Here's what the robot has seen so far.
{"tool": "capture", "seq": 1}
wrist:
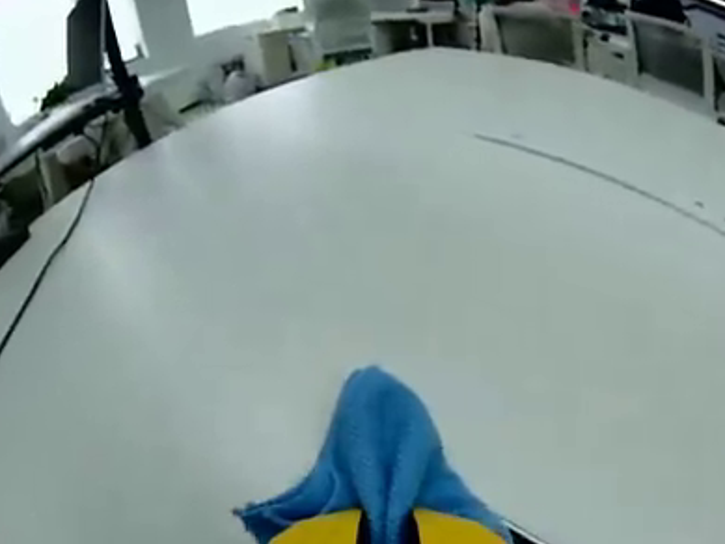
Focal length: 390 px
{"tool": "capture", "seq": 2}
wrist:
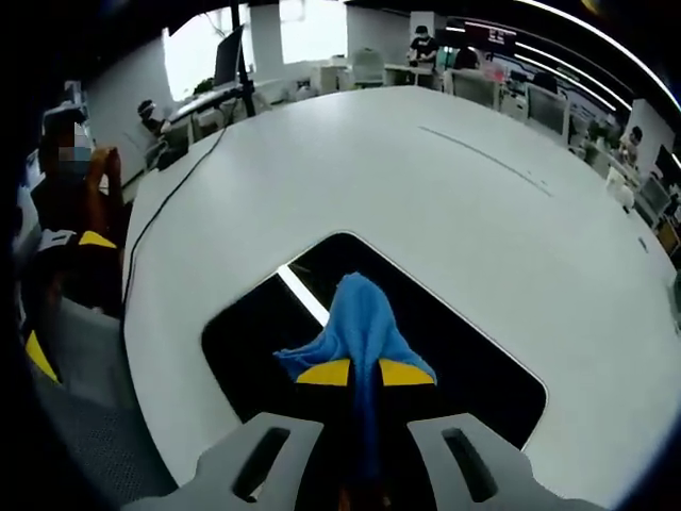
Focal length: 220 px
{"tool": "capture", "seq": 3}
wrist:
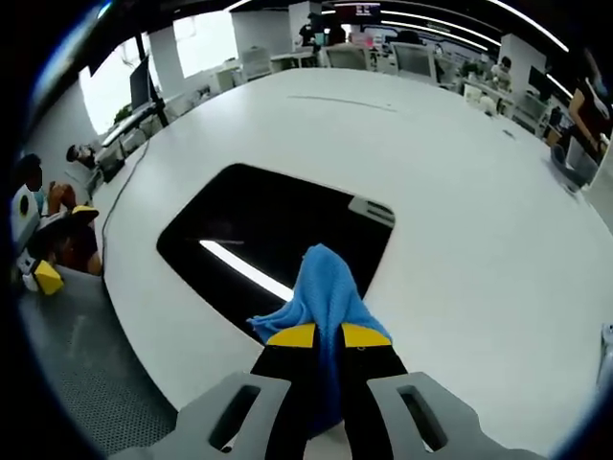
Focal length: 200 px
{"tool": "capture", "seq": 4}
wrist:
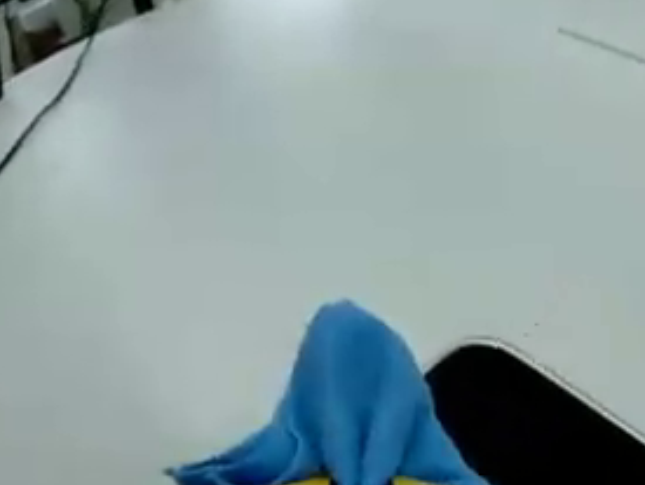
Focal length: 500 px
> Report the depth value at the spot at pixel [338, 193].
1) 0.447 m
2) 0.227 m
2) 0.227 m
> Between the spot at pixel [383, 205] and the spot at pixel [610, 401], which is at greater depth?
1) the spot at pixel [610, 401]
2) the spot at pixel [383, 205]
2) the spot at pixel [383, 205]
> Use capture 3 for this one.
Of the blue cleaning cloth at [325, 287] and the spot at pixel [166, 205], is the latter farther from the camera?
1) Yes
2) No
1) Yes
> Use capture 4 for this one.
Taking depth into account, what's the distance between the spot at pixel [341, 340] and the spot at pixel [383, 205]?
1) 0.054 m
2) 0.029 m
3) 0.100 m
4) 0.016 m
3) 0.100 m
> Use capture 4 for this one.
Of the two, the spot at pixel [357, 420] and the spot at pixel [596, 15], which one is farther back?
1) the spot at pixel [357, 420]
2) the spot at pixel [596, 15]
2) the spot at pixel [596, 15]
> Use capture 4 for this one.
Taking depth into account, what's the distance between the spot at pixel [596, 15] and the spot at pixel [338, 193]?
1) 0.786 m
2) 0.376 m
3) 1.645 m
2) 0.376 m
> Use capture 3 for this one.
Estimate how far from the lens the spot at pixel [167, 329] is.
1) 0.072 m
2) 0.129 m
2) 0.129 m
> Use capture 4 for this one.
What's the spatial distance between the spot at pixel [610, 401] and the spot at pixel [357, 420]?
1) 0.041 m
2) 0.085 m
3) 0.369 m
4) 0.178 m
2) 0.085 m
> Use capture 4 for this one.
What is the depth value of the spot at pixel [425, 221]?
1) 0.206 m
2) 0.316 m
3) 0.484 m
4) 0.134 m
1) 0.206 m
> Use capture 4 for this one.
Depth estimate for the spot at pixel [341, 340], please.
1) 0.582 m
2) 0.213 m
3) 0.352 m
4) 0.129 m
4) 0.129 m
